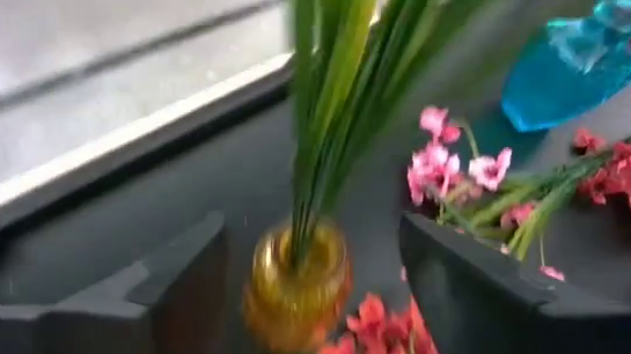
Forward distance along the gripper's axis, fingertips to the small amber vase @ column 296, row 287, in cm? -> Around 5.5 cm
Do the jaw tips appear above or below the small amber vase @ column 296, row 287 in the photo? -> Above
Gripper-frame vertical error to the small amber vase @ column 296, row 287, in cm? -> 6.4 cm down
